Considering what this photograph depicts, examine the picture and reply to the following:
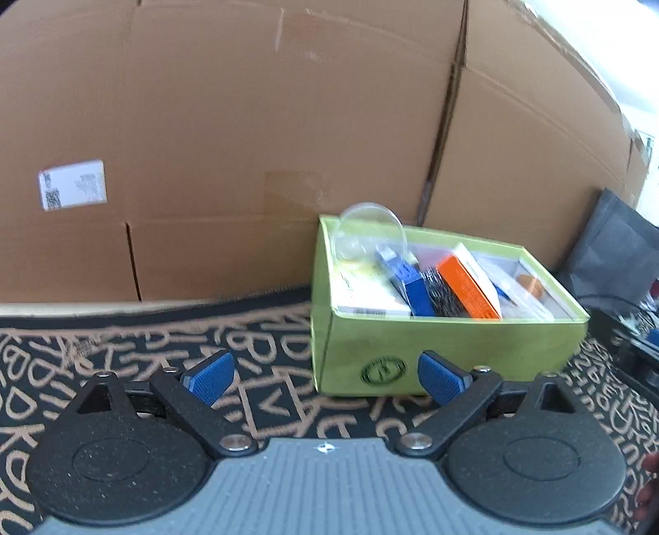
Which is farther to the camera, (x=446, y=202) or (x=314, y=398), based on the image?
(x=446, y=202)

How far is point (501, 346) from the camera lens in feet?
0.711

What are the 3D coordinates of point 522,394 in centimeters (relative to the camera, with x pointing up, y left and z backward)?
(-3.5, -6.2, -8.3)

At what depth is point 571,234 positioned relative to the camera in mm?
587

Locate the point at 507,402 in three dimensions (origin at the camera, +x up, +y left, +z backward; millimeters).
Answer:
(-38, -57, -85)

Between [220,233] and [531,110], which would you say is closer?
[220,233]

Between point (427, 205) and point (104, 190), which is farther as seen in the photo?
point (427, 205)

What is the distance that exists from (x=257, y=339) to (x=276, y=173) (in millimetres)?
160

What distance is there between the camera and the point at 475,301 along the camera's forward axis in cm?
22.4

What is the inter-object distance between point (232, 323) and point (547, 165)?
547mm

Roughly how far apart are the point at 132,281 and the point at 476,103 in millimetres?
453

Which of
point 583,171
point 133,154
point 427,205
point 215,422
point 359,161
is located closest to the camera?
point 215,422

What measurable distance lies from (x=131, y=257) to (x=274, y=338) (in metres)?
0.172

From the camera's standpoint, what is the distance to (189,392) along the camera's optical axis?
79 millimetres

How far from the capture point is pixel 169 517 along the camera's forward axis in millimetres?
35

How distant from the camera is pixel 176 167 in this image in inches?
8.92

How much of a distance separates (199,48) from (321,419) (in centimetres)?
31.7

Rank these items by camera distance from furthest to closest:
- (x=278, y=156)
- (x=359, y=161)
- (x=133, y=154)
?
(x=359, y=161)
(x=278, y=156)
(x=133, y=154)

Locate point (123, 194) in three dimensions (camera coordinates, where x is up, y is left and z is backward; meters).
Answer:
(0.089, 0.198, -0.216)

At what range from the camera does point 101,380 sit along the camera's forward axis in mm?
76

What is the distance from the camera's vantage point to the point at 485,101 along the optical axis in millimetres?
295

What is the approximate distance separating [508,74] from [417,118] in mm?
173

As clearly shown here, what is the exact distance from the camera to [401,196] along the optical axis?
0.340 metres
